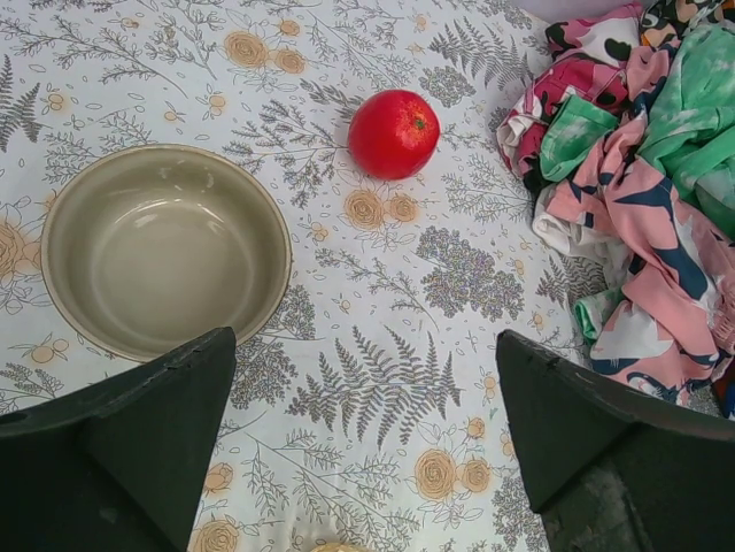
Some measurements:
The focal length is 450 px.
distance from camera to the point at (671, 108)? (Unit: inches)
17.4 inches

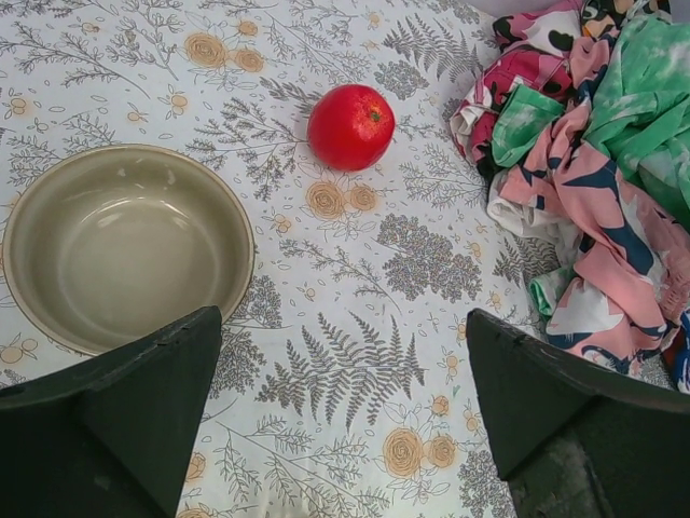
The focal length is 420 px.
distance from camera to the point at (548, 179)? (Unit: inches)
17.5 inches

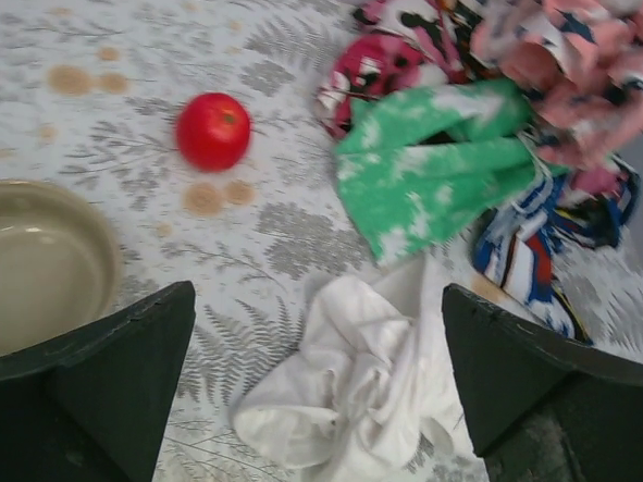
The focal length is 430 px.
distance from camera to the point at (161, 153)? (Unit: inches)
17.2 inches

